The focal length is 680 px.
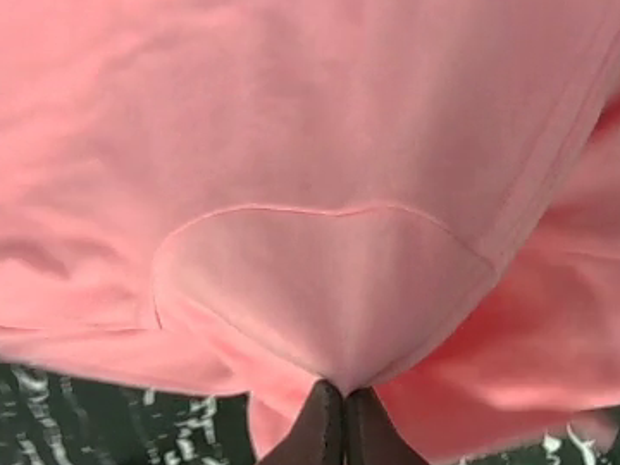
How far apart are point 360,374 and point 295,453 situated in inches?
2.10

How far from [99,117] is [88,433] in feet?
0.752

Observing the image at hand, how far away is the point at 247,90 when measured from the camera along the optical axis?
262 mm

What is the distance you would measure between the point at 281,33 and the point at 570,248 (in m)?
0.128

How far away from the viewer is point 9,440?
19.06 inches

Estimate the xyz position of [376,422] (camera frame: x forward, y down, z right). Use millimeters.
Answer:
(111, 32, 11)

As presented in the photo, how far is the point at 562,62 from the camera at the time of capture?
0.668ft

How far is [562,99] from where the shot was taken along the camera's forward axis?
202mm

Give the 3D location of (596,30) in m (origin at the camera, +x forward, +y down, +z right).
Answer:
(0.201, -0.060, 0.085)

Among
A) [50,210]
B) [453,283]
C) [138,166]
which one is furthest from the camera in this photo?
[50,210]

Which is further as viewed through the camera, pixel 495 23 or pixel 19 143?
pixel 19 143

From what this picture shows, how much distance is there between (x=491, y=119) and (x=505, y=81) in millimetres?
13

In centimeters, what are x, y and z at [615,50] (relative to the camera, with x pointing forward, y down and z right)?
(20.0, -5.4, 9.1)

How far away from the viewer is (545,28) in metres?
0.206

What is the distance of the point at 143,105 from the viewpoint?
285 mm

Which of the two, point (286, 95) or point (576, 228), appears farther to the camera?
point (286, 95)

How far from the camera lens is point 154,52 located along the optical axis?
28.1cm

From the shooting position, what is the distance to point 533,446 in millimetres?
271

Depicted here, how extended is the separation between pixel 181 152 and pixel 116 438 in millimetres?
225

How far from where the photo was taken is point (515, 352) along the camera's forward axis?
0.216 meters

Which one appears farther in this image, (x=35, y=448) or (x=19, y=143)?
(x=35, y=448)

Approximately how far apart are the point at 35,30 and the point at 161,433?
0.224 m

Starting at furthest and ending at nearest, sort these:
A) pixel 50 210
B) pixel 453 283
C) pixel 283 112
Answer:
1. pixel 50 210
2. pixel 283 112
3. pixel 453 283
